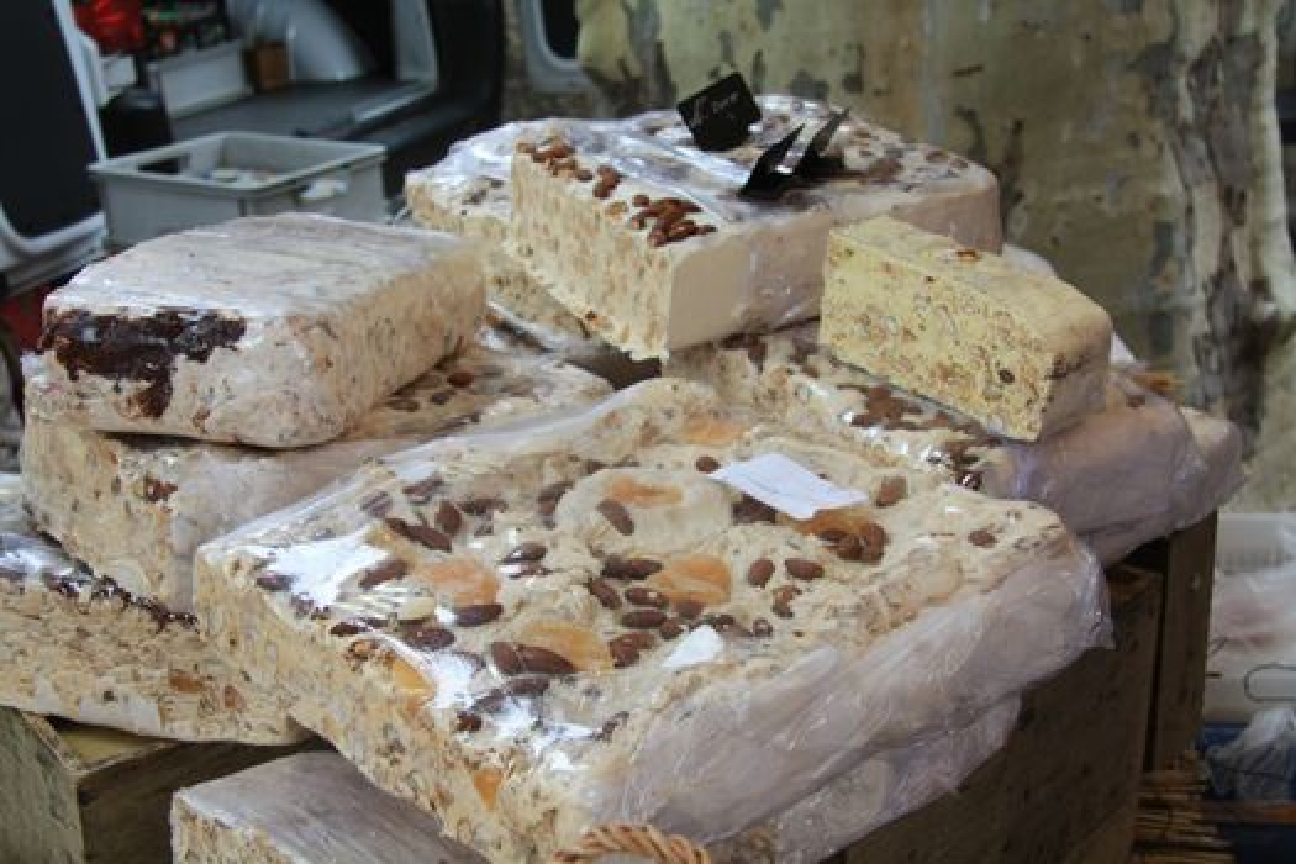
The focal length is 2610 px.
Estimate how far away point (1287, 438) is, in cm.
252.2
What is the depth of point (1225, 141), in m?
2.411
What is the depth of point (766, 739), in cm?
129.5
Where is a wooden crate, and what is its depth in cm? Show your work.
Position in the image: (1181, 638)
Edge pixels: (1168, 766), (1191, 527)
Apparent size = sqrt((1191 - 1168)^2 + (766 - 527)^2) = 240 px
Actual size ≈ 16.1 cm
Distance from the camera = focal length * actual size / apparent size = 2610 * 16.1 / 240 = 175.1 cm
